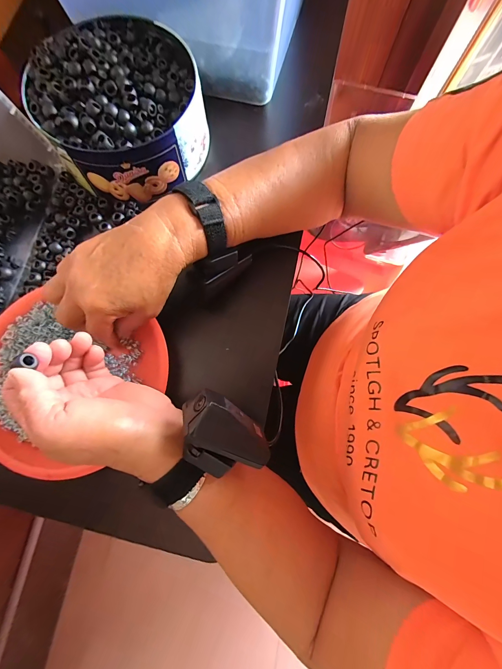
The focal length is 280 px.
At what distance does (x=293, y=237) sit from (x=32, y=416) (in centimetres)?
28.9

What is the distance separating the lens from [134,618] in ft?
3.508

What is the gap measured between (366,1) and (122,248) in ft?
3.358

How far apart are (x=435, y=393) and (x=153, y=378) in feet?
0.812

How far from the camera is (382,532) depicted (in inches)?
7.33

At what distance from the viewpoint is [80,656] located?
897 mm

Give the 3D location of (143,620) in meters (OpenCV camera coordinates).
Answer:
(-0.444, 1.182, 1.077)

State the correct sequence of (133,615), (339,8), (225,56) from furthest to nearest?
(133,615) > (339,8) > (225,56)

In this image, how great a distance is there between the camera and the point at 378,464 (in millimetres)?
210

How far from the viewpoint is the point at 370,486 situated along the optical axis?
20.7 centimetres

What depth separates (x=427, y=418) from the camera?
18.5 centimetres

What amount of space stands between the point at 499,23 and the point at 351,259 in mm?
462

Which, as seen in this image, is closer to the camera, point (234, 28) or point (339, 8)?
point (234, 28)

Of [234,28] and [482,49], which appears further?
[482,49]

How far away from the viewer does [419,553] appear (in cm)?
16.2

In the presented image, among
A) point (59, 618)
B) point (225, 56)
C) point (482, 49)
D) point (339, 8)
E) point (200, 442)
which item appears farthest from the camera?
point (59, 618)

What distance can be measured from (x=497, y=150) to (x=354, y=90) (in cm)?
58.4

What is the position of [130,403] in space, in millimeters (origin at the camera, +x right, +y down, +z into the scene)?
(-88, 51, 197)

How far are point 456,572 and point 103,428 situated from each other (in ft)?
0.708

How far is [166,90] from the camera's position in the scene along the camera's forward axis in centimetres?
31.8

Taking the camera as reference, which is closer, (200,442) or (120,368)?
(200,442)

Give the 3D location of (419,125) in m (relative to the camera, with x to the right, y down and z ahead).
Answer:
(0.125, -0.154, 0.215)

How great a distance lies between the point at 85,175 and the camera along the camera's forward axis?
31.5 centimetres
